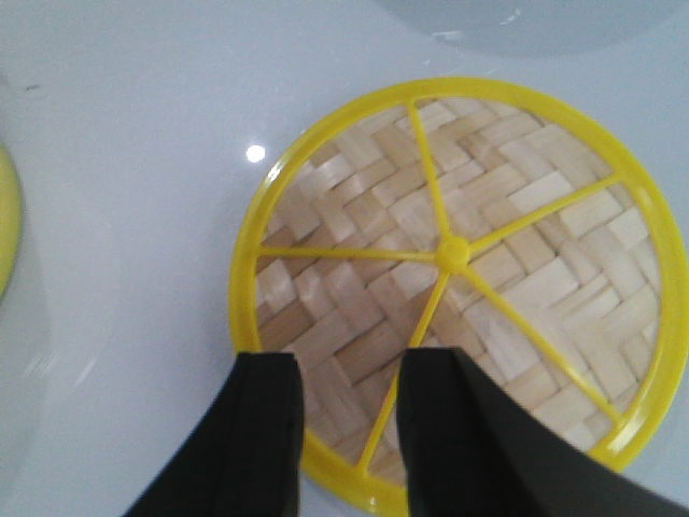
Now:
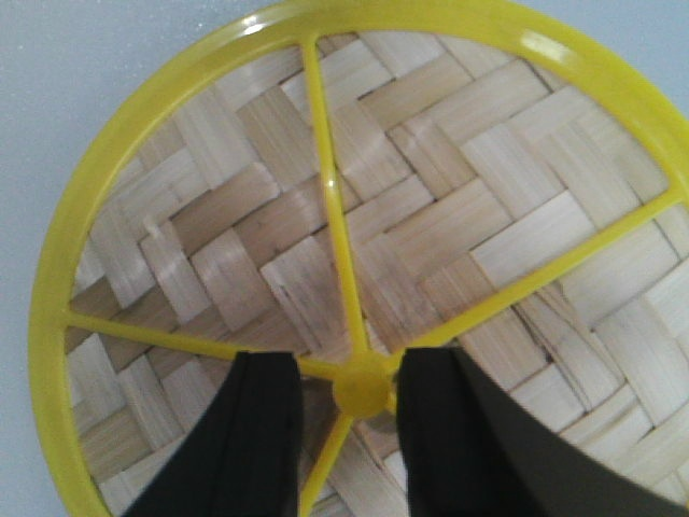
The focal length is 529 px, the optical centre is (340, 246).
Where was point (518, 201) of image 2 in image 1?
[531, 173]
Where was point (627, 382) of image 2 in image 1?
[602, 271]
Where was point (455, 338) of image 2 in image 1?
[502, 239]
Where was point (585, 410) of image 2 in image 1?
[579, 285]
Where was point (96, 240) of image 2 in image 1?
[283, 204]
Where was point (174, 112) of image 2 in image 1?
[332, 137]
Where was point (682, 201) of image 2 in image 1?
[620, 180]
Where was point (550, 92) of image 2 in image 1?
[543, 125]
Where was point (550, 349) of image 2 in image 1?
[556, 248]
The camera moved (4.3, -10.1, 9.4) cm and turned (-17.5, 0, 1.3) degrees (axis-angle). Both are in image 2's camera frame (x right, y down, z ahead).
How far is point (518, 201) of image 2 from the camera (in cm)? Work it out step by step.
Same point in image 1: (531, 173)
Lens distortion: small
Without the rotation = (531, 173) rotated by (17.5, 0, -1.3) degrees = (546, -10)
Shift in y = -10 - 201 = -211 px
Pixels from centre = -10 - 246 = -256 px
Depth = (focal length * move down - pixels from centre * move ahead) / shift = (529 * (-10.1) - (-256) * 9.4) / (-211) = (-5342.9 - (-2406.4)) / (-211) = -2936.5 / (-211) = 13.9 cm
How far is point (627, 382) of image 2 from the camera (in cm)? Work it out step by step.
Same point in image 1: (602, 271)
Lens distortion: small
Without the rotation = (602, 271) rotated by (17.5, 0, -1.3) degrees = (610, 100)
Shift in y = 100 - 382 = -282 px
Pixels from centre = 100 - 246 = -146 px
Depth = (focal length * move down - pixels from centre * move ahead) / shift = (529 * (-10.1) - (-146) * 9.4) / (-282) = (-5342.9 - (-1372.4)) / (-282) = -3970.5 / (-282) = 14.1 cm
